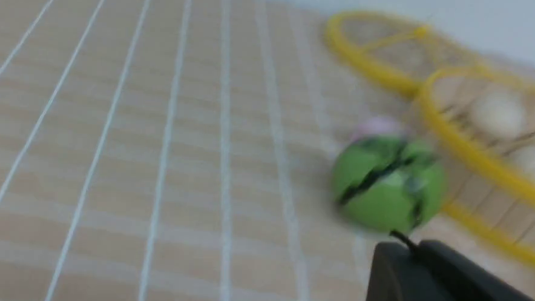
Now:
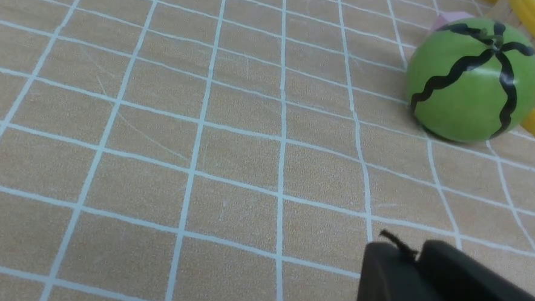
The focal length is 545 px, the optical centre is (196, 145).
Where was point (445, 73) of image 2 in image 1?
[359, 183]
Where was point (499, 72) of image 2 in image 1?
[402, 184]
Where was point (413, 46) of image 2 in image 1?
[338, 150]
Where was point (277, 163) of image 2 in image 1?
[220, 268]
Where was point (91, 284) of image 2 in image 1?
out of view
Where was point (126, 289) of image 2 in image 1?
out of view
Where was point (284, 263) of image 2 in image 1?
out of view
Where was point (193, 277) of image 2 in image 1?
out of view
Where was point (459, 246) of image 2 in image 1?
out of view
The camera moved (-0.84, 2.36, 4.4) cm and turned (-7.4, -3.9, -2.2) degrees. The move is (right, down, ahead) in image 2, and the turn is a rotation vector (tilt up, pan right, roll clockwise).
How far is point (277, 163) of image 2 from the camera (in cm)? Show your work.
Match in image 1: (220, 268)
Lens distortion: small
With the camera's turn undone = (220, 268) rotated by (7.4, 3.9, 2.2) degrees = (253, 198)
Disparity in y = 198 - 163 = 35 px
Pixels from centre = 198 - 145 = 53 px
Depth = (focal length × move down - pixels from centre × move ahead) / disparity = (545 × 2.36 - 53 × 4.4) / 35 = (1286.2 - 233.2) / 35 = 1053 / 35 = 30.1 cm
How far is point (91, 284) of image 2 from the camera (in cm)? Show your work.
Match in image 1: out of view, so can't triangulate
Depth ≈ 22.2 cm
